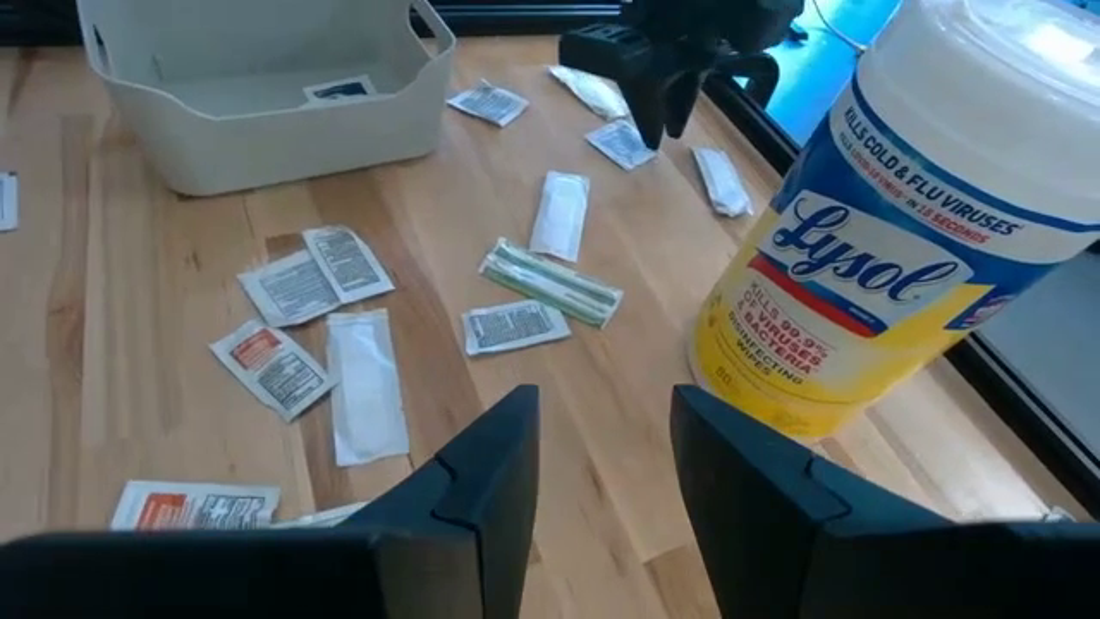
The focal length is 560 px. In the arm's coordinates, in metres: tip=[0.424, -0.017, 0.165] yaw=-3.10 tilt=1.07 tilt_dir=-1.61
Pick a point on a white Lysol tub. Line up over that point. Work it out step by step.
White Lysol tub: at (861, 224)
Where the gripper would land: (527, 608)
Error right in the image: about 0.108 m
Error up in the image: about 0.104 m
Image right, in the arm's axes = (cos(yaw), sin(yaw)) = (cos(-3.10), sin(-3.10)) = (-0.999, -0.042)
Image up, in the arm's axes = (-sin(yaw), cos(yaw)) = (0.042, -0.999)
Move = error right * image right + error up * image up = 0.108 * (-0.999, -0.042) + 0.104 * (0.042, -0.999) = (-0.104, -0.108) m
Target = tip + move = (0.424, -0.017) + (-0.104, -0.108) = (0.320, -0.125) m
Distance to move = sqrt((-0.104)^2 + (-0.108)^2) = 0.150 m
Lined up already (within 0.02 m)? 0.150 >= 0.02, so no
